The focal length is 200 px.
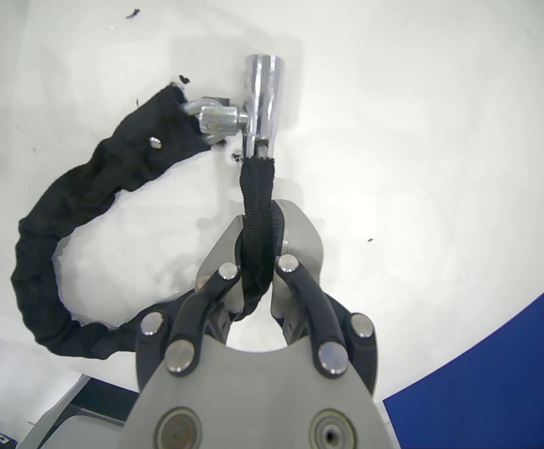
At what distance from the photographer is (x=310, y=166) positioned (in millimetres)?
130

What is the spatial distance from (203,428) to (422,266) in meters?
0.194

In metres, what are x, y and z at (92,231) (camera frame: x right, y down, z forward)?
(-0.127, 0.012, 0.144)

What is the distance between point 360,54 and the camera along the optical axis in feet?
0.345

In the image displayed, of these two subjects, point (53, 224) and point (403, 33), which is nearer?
point (403, 33)

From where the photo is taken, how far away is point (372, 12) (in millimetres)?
97

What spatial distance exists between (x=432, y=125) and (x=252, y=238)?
0.132 meters

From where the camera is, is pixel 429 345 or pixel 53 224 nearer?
pixel 53 224

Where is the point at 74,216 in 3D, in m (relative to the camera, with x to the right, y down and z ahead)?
(-0.124, 0.001, 0.126)

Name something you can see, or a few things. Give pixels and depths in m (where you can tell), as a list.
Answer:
- black fabric-sleeved chain (64,221)
- shiny metal lock cylinder (263,98): 0.096 m

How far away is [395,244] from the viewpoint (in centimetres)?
15.8

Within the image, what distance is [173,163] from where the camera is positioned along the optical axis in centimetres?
12.0

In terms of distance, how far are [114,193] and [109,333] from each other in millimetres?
141

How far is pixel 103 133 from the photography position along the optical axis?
0.117 m

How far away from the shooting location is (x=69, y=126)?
4.51 inches

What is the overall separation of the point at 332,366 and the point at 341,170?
0.110 meters

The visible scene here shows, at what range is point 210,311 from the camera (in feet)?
0.237
